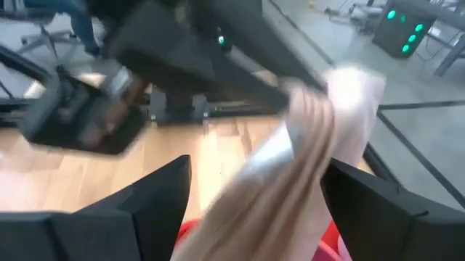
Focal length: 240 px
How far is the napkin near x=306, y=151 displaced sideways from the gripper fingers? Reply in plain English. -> Measured left/right from the fingertips, the napkin near x=306, y=151 sits 0.8in right.
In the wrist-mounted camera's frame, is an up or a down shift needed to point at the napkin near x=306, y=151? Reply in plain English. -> Going by the hand-eye camera, the hand must shift toward the napkin near x=306, y=151 up.
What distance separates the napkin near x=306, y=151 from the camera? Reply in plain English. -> Looking through the camera, the napkin near x=306, y=151 is about 3.8in away.
